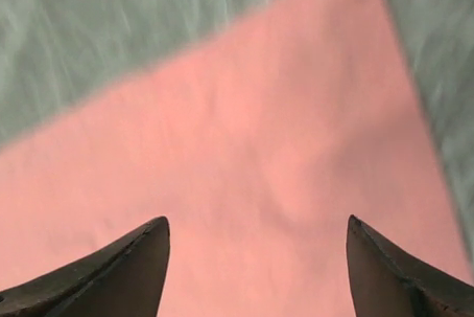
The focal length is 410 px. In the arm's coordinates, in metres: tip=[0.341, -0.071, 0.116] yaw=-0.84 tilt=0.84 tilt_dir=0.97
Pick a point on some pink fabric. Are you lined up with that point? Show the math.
Pink fabric: pixel (284, 129)
Spot straight below the gripper: (306, 197)
Error right in the image ~ -0.013 m
Error up in the image ~ 0.040 m
Image right, in the arm's axes = (cos(yaw), sin(yaw)) = (cos(-0.84), sin(-0.84)) = (0.667, -0.745)
Image up, in the arm's axes = (-sin(yaw), cos(yaw)) = (0.745, 0.667)
Move = error right * image right + error up * image up = -0.013 * (0.667, -0.745) + 0.040 * (0.745, 0.667) = (0.021, 0.036) m
New position = tip + move = (0.341, -0.071) + (0.021, 0.036) = (0.362, -0.035) m
Distance to move = sqrt(0.021**2 + 0.036**2) = 0.042 m
Lined up (within 0.02 m)? 0.042 >= 0.02, so no
